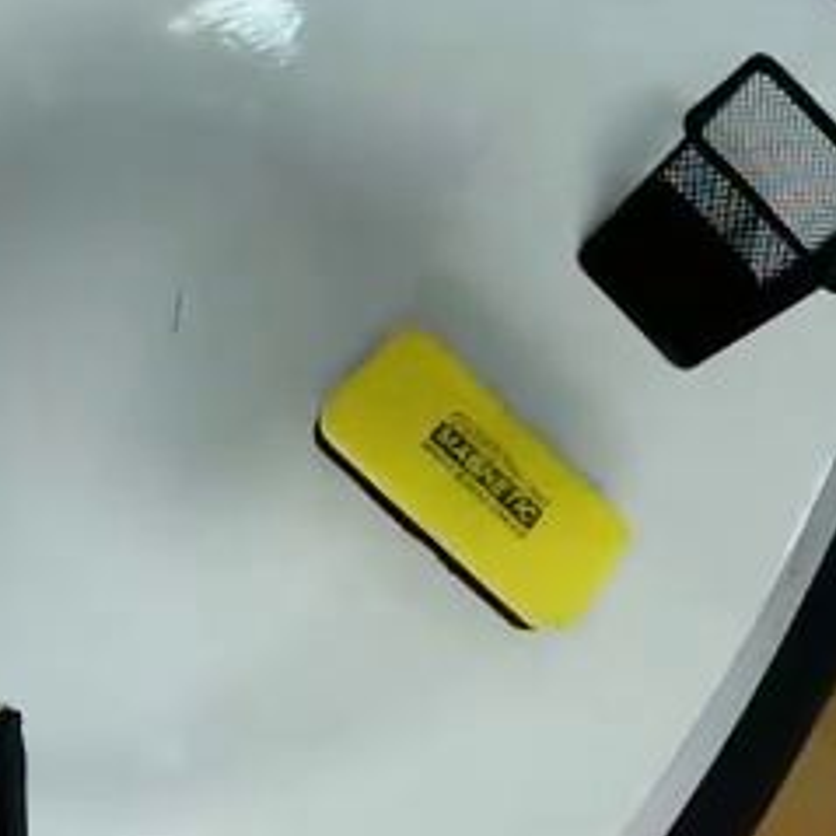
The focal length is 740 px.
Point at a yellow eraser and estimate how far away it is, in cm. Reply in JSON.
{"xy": [414, 424], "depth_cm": 24.3}
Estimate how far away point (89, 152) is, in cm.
26.6
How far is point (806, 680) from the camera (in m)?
0.29
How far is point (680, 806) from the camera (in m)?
0.25
